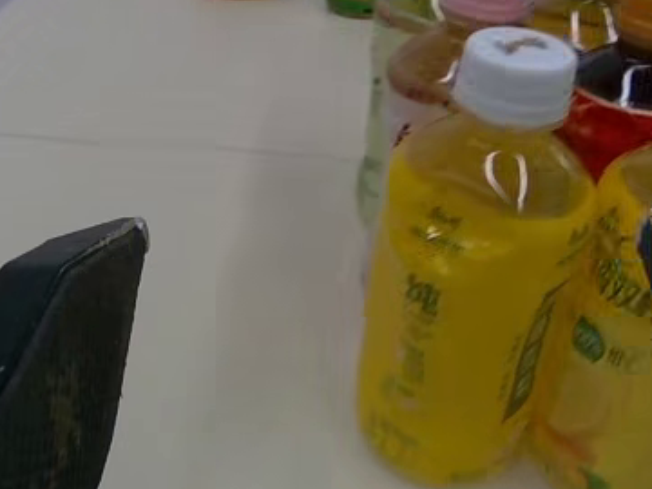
> distance from camera to the yellow bottles located at (479, 261)?
[A] 32.1 cm
[B] 19.5 cm
[C] 11.8 cm
[D] 52.8 cm
B
> With the gripper opened to 10 cm, will the yellow bottles located at (479, 261) fit between the fingers?
[A] Yes
[B] No
A
